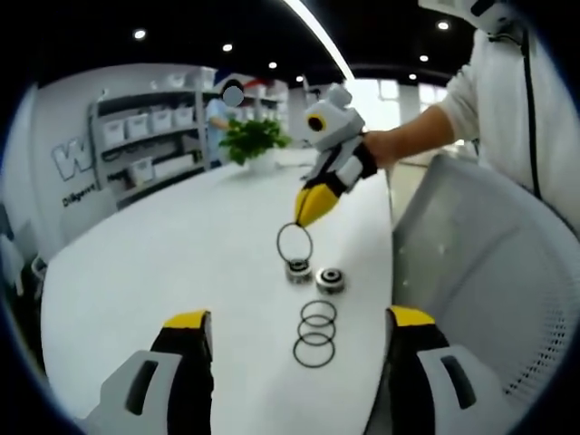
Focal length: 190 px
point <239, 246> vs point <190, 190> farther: point <190, 190>
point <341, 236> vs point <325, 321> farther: point <341, 236>
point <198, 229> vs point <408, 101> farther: point <408, 101>
